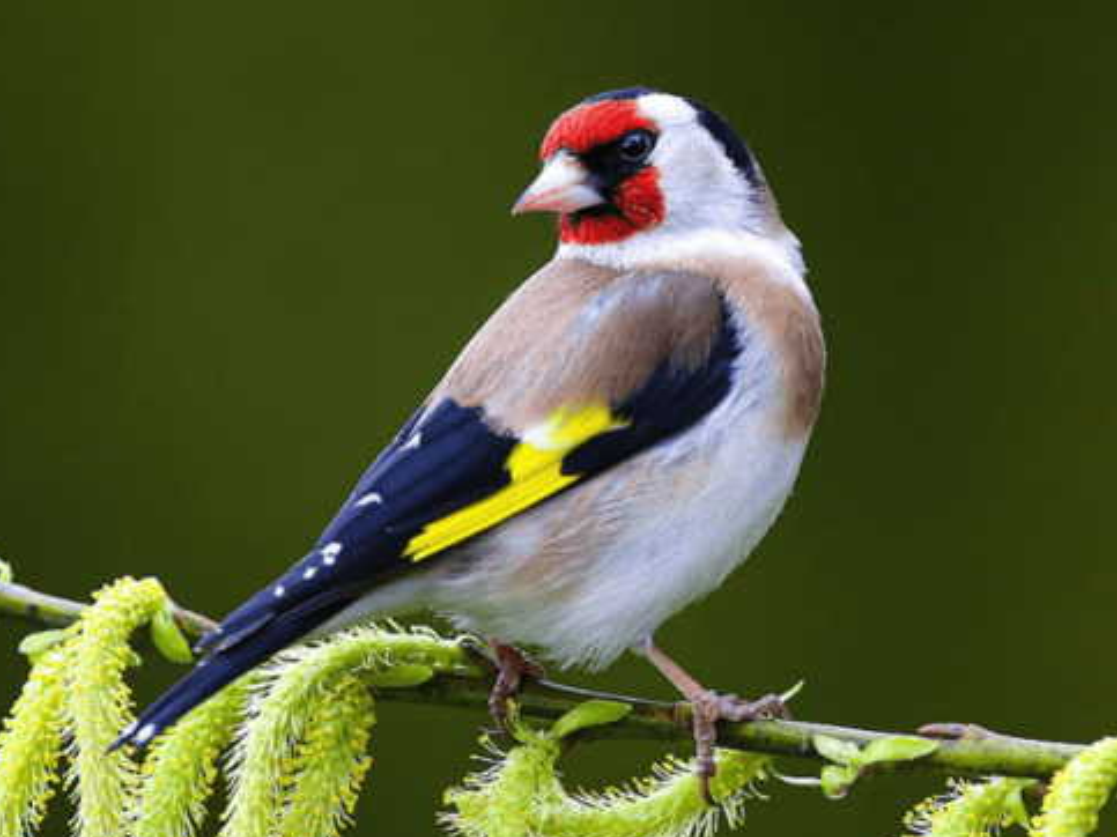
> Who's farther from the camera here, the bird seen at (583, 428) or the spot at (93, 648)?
bird seen at (583, 428)
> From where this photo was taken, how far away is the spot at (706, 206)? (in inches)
17.0
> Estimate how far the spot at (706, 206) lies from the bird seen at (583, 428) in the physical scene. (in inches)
2.4
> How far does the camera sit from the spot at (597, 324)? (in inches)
15.7
